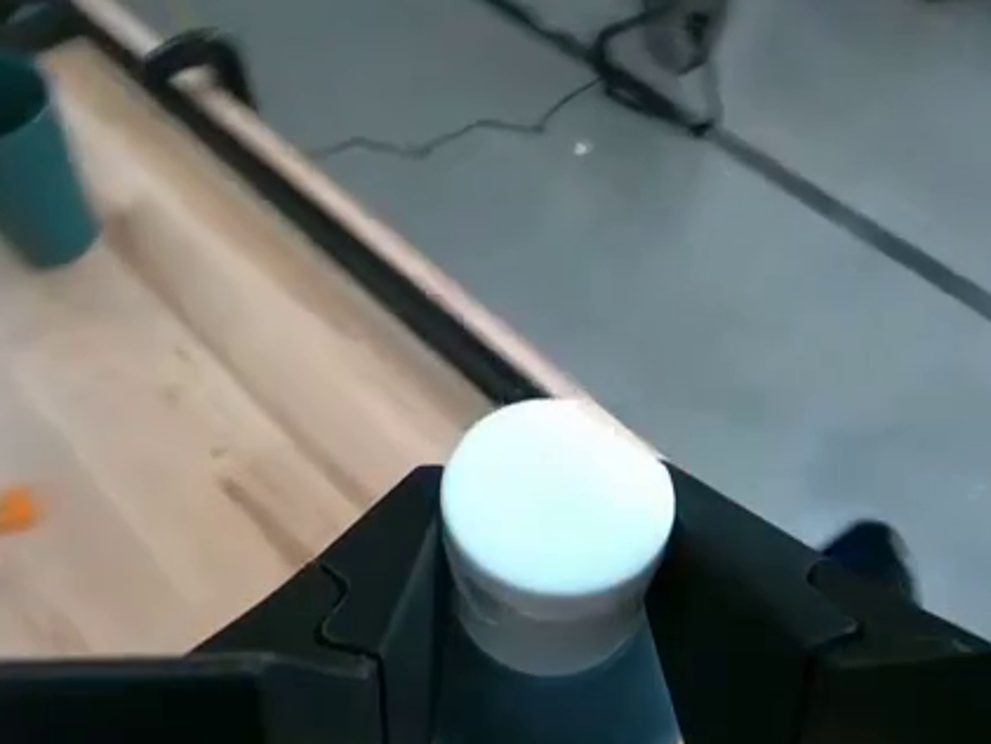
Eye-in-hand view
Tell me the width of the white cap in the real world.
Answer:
Probably around 2.4 cm.
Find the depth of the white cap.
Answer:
Looks like 8.6 cm.
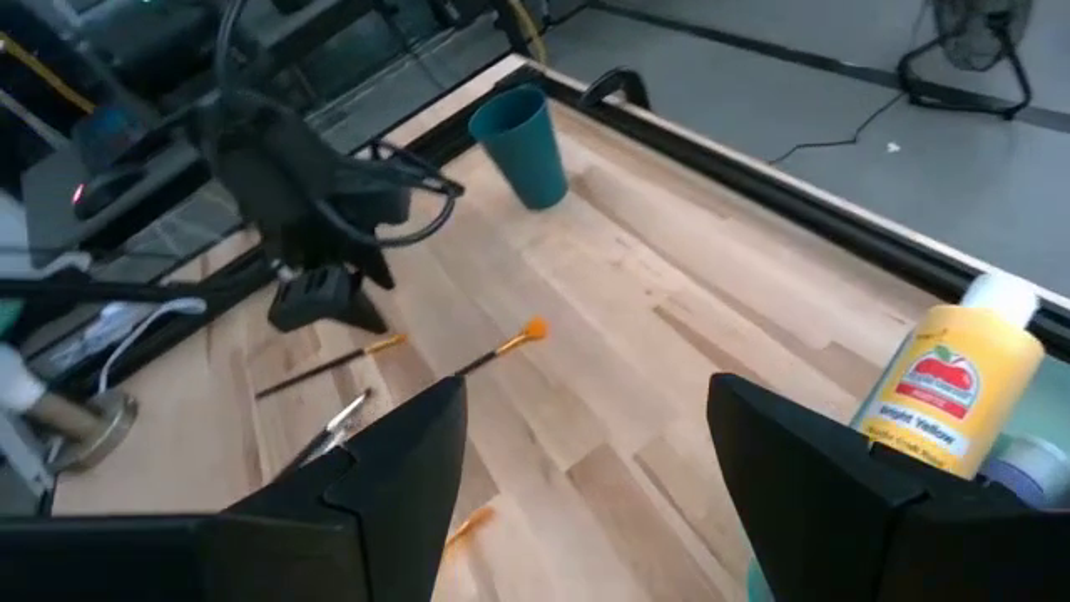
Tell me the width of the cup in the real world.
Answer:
Probably around 6.8 cm.
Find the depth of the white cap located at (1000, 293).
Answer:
Looks like 25.7 cm.
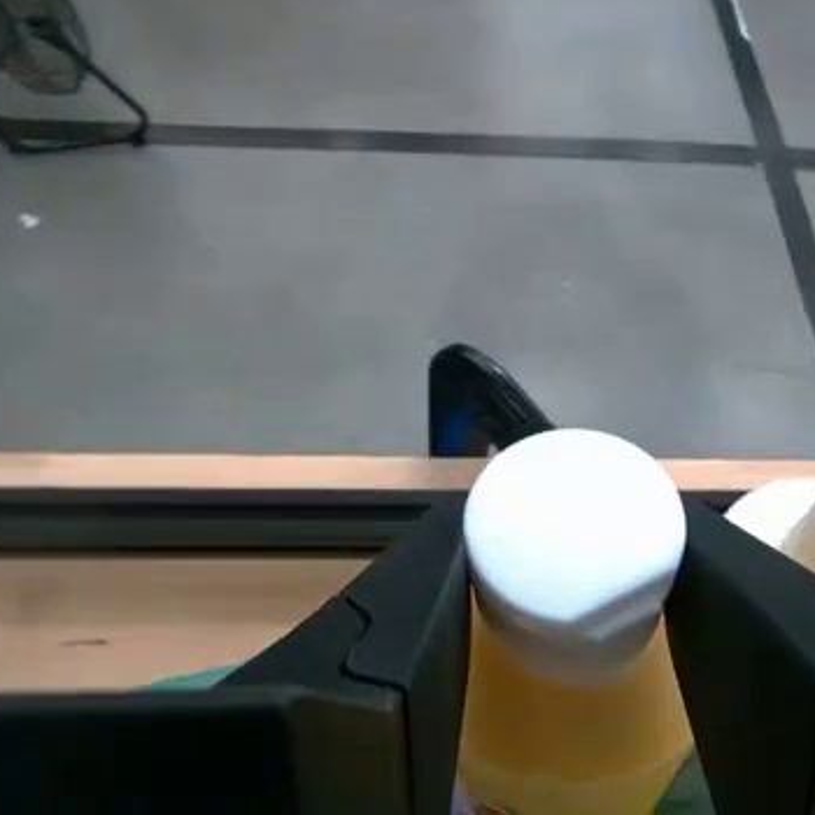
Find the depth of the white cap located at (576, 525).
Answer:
Looks like 9.3 cm.
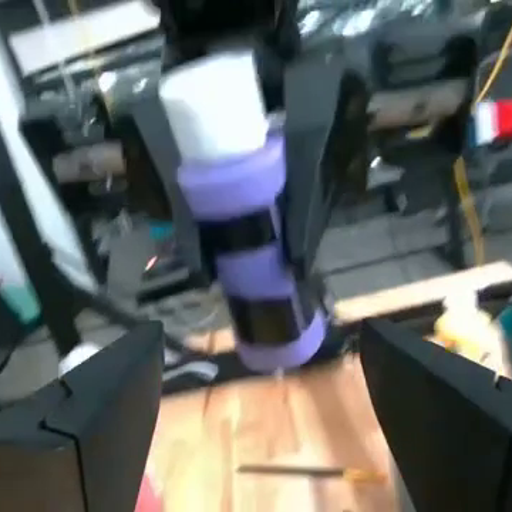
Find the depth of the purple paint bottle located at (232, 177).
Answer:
Looks like 12.3 cm.
